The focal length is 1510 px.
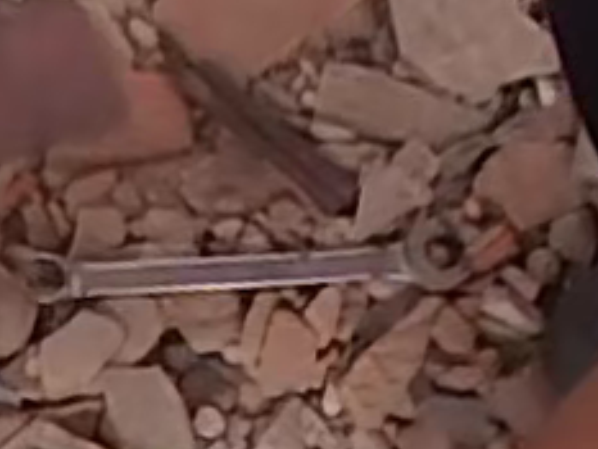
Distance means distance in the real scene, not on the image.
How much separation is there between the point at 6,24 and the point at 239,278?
16.6 centimetres

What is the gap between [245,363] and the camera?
0.703m

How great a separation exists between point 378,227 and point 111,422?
0.520ft

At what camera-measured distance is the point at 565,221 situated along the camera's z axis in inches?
28.98

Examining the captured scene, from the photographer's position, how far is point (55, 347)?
0.692 m

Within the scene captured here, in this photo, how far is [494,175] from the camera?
2.423 ft

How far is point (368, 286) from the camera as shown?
717 millimetres

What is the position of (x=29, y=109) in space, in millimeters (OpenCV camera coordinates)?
(-131, -56, 731)

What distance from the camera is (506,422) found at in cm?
71.0

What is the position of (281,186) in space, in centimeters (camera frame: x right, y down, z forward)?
(-0.9, -1.9, 73.3)

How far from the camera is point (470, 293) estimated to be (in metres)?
0.718

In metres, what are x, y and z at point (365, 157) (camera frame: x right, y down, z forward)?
(0.033, -0.033, 0.741)

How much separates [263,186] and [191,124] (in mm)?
47

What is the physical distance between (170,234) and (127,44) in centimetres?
10.7

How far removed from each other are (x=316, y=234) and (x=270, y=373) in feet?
0.232

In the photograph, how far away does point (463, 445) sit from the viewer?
70.6cm

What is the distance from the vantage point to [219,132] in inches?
29.11

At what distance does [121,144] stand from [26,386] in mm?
126
